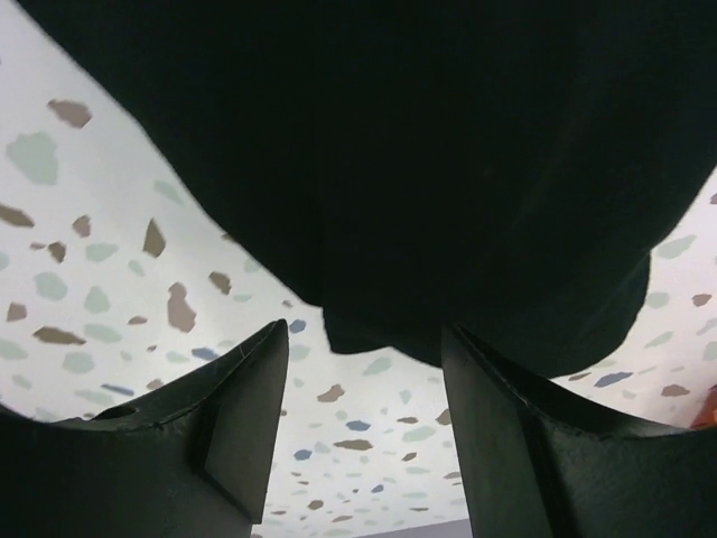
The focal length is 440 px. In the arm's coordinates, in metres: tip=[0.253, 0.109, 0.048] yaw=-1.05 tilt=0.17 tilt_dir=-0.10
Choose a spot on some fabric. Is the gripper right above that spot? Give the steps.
Fabric: at (521, 145)
Where the gripper would land: (355, 262)
Error right in the image ≈ 0.055 m
Error up in the image ≈ 0.048 m
Image right, in the arm's axes = (cos(yaw), sin(yaw)) = (cos(-1.05), sin(-1.05)) = (0.498, -0.867)
Image up, in the arm's axes = (-sin(yaw), cos(yaw)) = (0.867, 0.498)
Move = error right * image right + error up * image up = 0.055 * (0.498, -0.867) + 0.048 * (0.867, 0.498) = (0.069, -0.024) m
Target = tip + move = (0.253, 0.109) + (0.069, -0.024) = (0.322, 0.085) m
Distance to move = sqrt(0.069^2 + (-0.024)^2) = 0.073 m
Lined up (within 0.02 m)? 0.073 >= 0.02, so no
